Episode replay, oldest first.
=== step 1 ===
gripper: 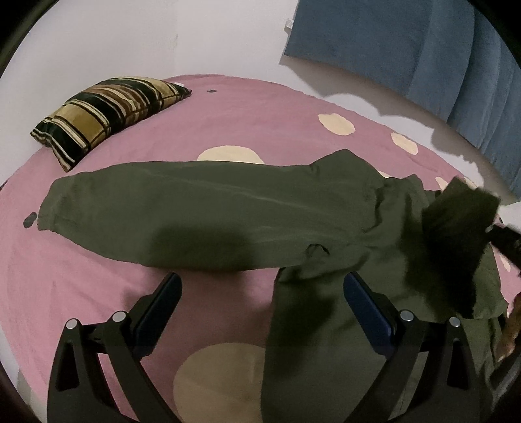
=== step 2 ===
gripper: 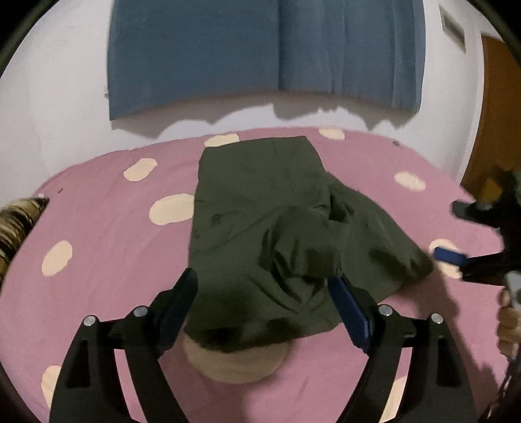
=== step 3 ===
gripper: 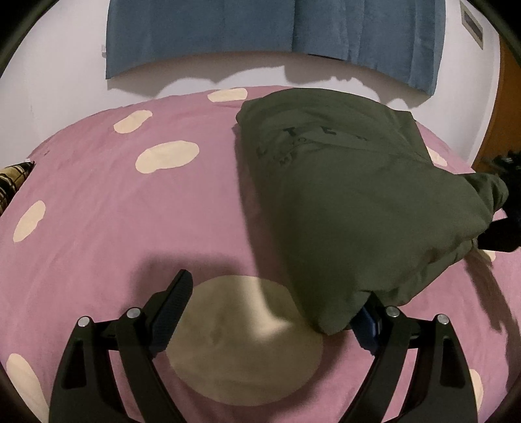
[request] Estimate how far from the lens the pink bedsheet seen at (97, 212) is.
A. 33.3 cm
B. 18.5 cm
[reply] B
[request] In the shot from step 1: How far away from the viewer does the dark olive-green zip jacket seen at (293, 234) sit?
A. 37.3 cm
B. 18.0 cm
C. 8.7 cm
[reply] B
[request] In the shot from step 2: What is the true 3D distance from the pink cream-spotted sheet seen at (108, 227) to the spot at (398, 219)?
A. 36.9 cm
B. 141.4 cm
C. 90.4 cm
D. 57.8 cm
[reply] D
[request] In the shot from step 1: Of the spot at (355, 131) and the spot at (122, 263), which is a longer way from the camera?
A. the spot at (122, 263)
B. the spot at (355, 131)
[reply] B
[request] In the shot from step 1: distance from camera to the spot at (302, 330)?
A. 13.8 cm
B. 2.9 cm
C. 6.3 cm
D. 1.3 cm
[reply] A
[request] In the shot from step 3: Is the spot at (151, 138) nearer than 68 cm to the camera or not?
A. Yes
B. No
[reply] A
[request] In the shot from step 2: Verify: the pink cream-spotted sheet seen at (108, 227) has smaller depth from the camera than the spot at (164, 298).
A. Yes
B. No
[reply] B
